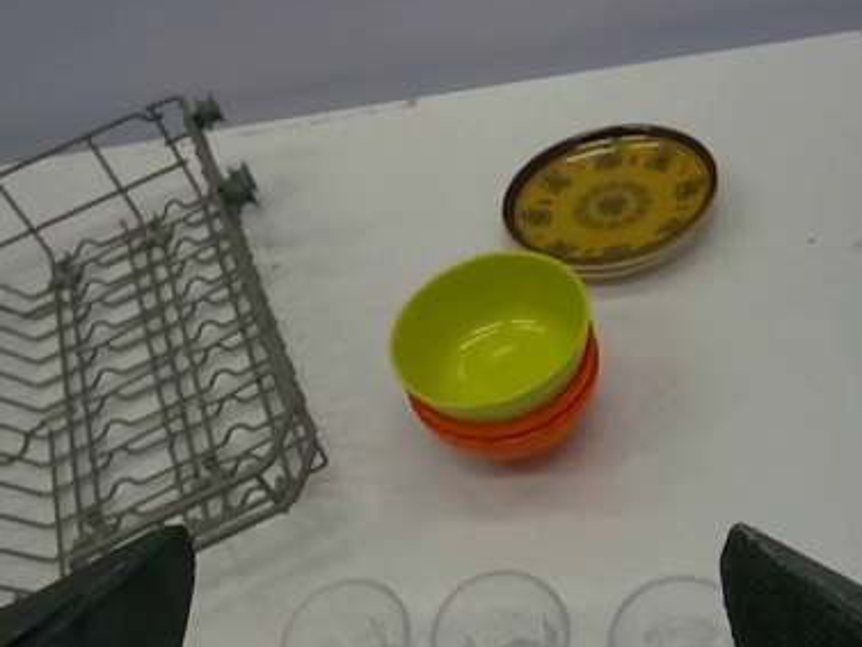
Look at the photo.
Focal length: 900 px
To grab the cup @ 350,638, do I steer left or right?
Left.

To grab the lime-yellow bowl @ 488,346, do I steer left or right?
Right.

How far does the hand need to go straight ahead to be even with the lime-yellow bowl? No need to be exact.
Around 0.29m.

